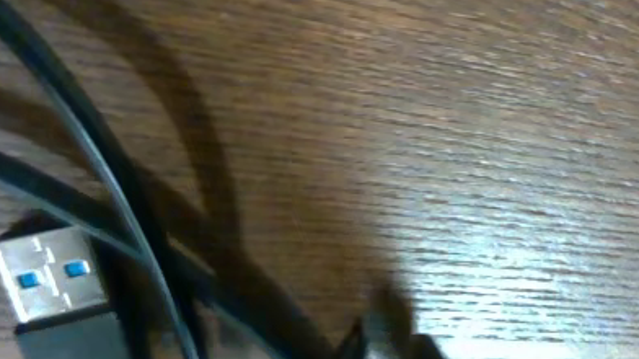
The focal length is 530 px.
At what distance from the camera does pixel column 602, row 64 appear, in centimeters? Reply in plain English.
From the lens, pixel column 602, row 64 is about 8.0 cm away.
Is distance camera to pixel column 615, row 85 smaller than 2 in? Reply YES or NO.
NO.
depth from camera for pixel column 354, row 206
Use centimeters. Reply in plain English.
In this image, the depth of pixel column 354, row 206 is roughly 8.5 cm.
